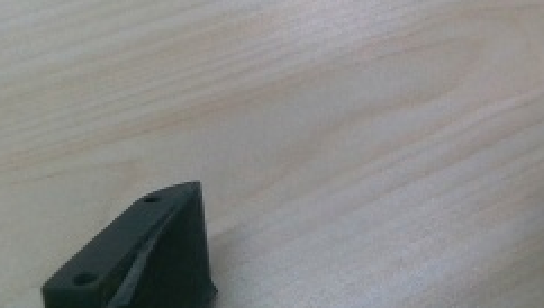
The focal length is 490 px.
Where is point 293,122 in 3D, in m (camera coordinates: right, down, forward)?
(0.006, -0.008, 0.125)

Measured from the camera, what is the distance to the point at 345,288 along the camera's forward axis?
0.331 feet

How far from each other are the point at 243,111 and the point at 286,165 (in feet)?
0.065

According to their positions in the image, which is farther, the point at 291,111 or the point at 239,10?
the point at 239,10

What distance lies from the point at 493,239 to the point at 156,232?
72mm

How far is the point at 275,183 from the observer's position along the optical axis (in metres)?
0.116

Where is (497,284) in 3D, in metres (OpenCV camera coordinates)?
(0.048, 0.028, 0.097)

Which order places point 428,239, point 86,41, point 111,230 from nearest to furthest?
point 111,230 < point 428,239 < point 86,41

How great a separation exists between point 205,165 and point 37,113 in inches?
1.88

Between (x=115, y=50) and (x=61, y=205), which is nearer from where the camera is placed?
(x=61, y=205)

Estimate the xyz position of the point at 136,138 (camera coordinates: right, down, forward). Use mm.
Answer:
(-33, -4, 127)

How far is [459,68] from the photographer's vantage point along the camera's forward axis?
0.129 meters

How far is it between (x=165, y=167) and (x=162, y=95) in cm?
2.2

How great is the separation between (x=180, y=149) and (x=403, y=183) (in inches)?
2.17

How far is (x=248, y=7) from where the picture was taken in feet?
0.485

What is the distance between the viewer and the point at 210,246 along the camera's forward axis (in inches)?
4.33

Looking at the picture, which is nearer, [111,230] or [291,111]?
[111,230]

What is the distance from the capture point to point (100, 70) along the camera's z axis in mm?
141

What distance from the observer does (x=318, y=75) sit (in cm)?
13.2

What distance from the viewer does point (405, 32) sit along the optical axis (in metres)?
0.137

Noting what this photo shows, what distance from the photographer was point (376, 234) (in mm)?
106

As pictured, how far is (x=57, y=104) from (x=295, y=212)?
7.0 cm

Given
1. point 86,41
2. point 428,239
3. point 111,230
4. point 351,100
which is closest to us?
point 111,230
